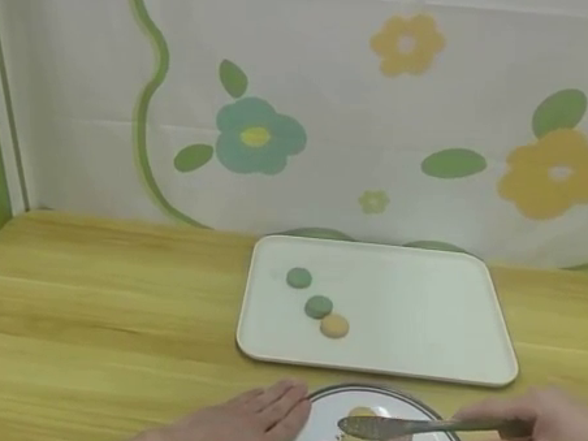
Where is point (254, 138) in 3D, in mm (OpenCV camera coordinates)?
(-52, -118, 768)

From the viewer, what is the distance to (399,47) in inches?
26.48

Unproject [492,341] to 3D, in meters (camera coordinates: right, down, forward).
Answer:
(0.223, 0.148, 0.719)

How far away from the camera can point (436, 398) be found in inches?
25.35

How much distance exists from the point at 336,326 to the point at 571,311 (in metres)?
0.35

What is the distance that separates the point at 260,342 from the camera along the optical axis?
2.279 ft

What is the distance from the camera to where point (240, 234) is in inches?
33.77

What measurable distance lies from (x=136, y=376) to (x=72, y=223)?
1.022ft

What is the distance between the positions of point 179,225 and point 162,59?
277 millimetres

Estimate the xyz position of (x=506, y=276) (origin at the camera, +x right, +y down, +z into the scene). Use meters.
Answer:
(0.287, 0.081, 0.858)

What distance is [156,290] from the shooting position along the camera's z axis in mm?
749

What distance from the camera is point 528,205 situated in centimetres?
79.0

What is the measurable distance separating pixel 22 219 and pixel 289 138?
0.42 m

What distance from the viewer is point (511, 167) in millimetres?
761

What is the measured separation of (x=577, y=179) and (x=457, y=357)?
28.4cm

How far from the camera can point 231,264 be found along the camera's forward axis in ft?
2.63

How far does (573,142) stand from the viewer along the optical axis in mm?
736

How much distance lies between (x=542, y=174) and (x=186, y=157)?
451 mm
